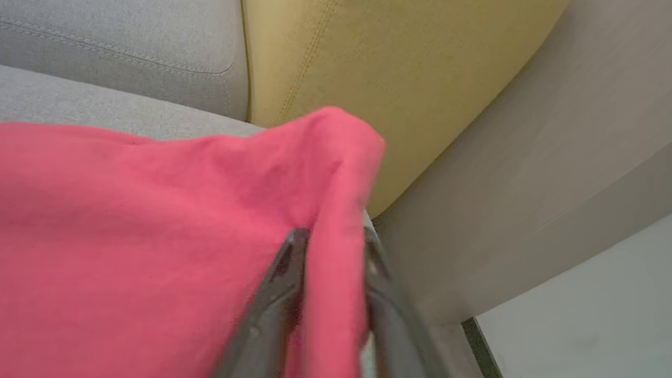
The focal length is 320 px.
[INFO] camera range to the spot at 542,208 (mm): 424
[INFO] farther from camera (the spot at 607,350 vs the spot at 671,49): spot at 607,350
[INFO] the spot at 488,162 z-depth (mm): 493
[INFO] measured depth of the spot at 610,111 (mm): 376
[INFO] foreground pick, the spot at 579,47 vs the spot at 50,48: spot at 50,48
